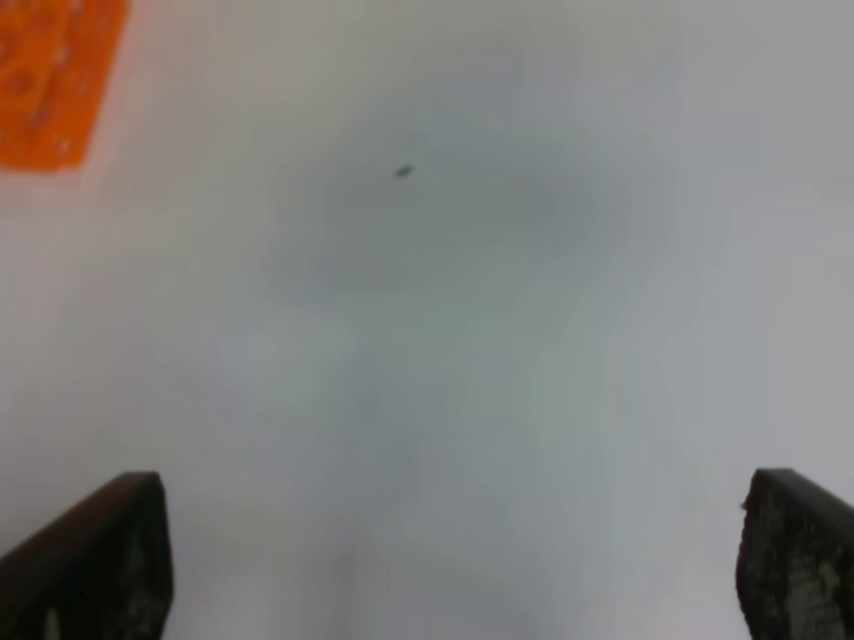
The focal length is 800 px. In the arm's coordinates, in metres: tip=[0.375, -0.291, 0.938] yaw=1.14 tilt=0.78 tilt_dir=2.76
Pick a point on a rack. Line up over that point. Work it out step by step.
Rack: at (47, 79)
Spot straight below the gripper: (465, 605)
Gap right in the picture ≈ -0.179 m
Gap up in the picture ≈ 0.222 m
Picture right, in the arm's axes = (cos(yaw), sin(yaw)) = (cos(1.14), sin(1.14)) = (0.418, 0.909)
Picture up, in the arm's axes = (-sin(yaw), cos(yaw)) = (-0.909, 0.418)
Move = gap right × picture right + gap up × picture up = -0.179 × (0.418, 0.909) + 0.222 × (-0.909, 0.418) = (-0.277, -0.070) m
Goal = tip + move = (0.375, -0.291) + (-0.277, -0.070) = (0.098, -0.361) m
Distance to move = √((-0.277)² + (-0.070)²) = 0.286 m
Lined up already (within 0.02 m)? 0.286 ≥ 0.02, so no
